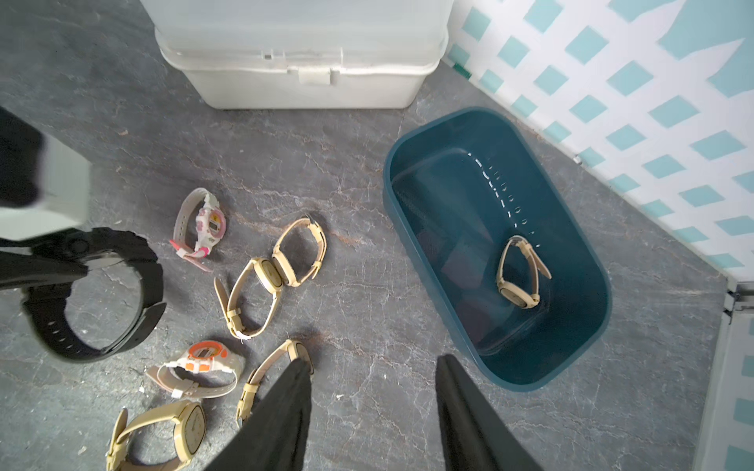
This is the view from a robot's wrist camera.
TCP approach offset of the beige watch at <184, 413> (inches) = 2.5
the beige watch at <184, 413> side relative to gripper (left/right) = left
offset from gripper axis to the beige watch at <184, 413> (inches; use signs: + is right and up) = (-6.0, -5.2)
